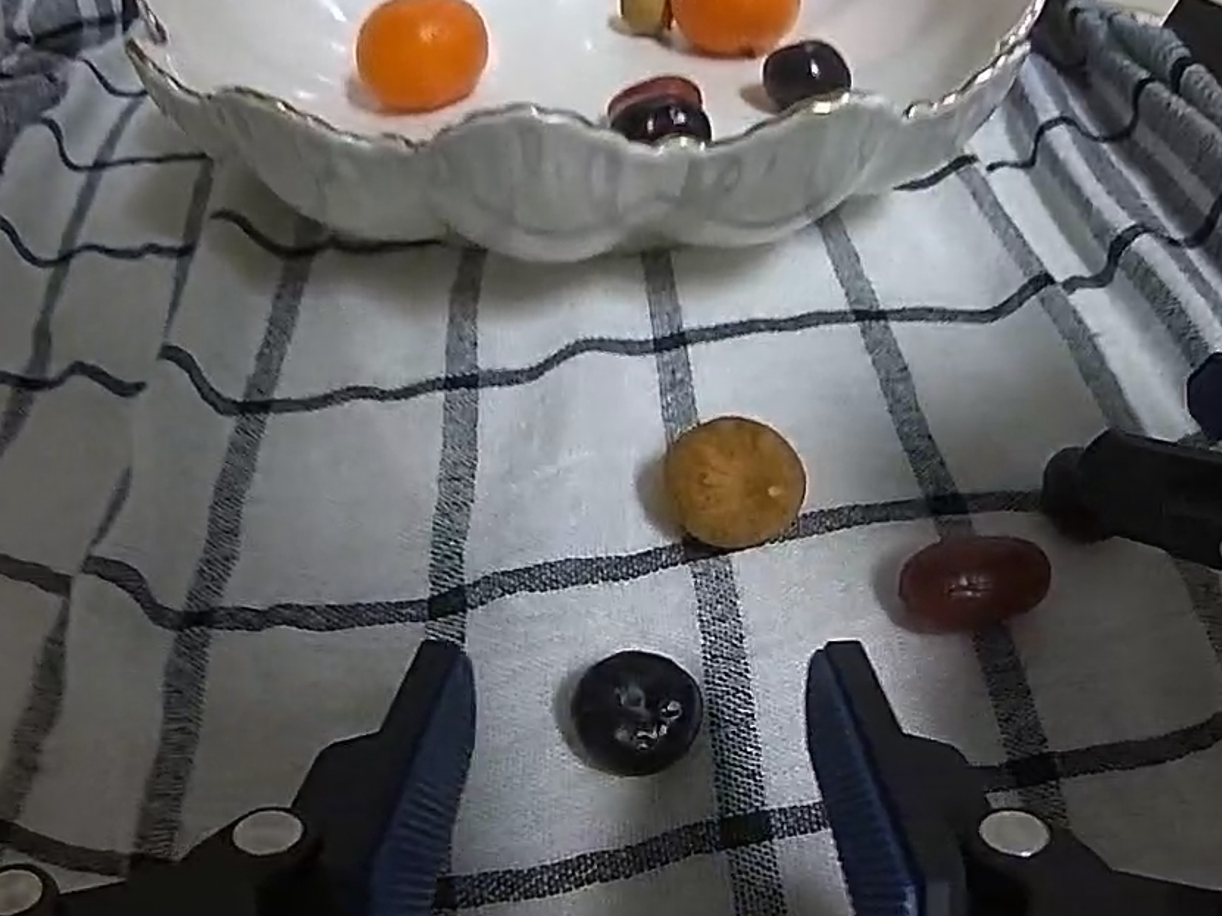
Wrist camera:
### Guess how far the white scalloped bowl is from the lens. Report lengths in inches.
approximately 7.2in

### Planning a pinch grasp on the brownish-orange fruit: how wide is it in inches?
approximately 1.1in

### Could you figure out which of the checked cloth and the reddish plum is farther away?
the checked cloth

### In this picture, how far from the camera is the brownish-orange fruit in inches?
approximately 6.7in

